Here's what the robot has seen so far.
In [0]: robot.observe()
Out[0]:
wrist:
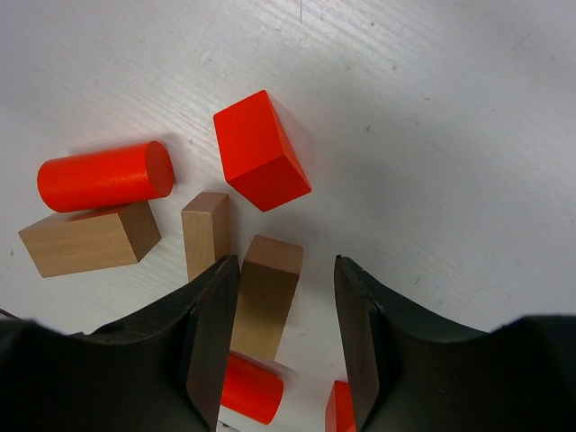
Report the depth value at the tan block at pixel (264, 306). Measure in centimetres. 15.3 cm
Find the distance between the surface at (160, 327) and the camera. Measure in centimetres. 7.6 cm
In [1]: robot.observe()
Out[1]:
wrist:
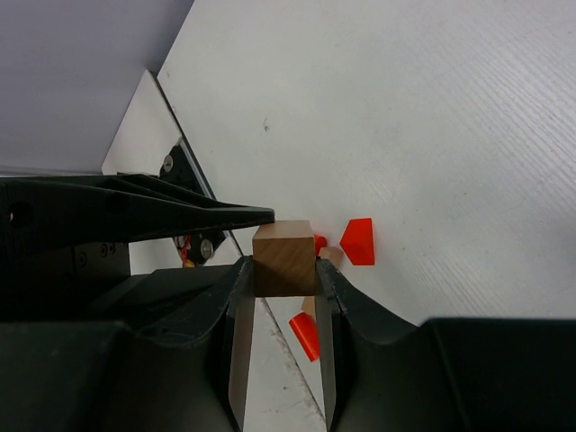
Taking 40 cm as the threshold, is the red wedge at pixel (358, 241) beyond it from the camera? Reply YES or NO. NO
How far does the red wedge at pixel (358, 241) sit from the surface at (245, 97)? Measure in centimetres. 26.4 cm
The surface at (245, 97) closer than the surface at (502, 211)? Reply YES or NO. NO
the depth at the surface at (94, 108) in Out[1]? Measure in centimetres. 69.4 cm
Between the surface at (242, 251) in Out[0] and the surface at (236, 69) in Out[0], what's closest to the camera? The surface at (236, 69) in Out[0]
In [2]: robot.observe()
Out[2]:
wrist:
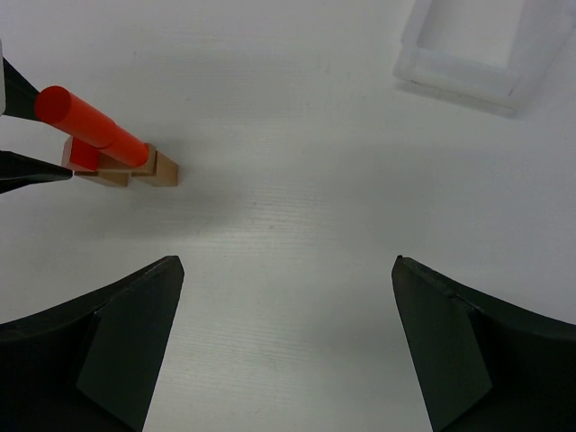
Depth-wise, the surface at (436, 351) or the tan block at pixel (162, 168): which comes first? The surface at (436, 351)
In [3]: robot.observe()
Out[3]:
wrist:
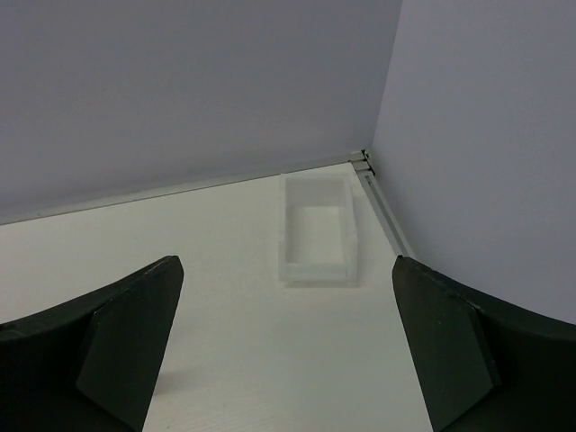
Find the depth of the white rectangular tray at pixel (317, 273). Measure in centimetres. 55.0 cm
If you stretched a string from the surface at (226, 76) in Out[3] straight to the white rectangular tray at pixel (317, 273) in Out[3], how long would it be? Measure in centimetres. 34.6 cm
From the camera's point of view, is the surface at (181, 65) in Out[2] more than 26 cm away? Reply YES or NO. YES
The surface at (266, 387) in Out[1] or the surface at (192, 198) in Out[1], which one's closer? The surface at (192, 198) in Out[1]
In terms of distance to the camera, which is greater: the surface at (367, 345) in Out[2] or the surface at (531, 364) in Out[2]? The surface at (367, 345) in Out[2]
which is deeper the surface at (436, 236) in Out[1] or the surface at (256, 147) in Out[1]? The surface at (256, 147) in Out[1]
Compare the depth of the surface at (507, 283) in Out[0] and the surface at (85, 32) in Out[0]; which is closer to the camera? The surface at (85, 32) in Out[0]
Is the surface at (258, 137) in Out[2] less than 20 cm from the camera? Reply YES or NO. NO
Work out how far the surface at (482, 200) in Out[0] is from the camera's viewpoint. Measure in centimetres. 15.1 cm
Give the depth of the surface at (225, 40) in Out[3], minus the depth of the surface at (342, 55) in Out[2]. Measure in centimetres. 15.5 cm
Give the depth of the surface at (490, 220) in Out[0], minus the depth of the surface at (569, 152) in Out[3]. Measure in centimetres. -16.7 cm
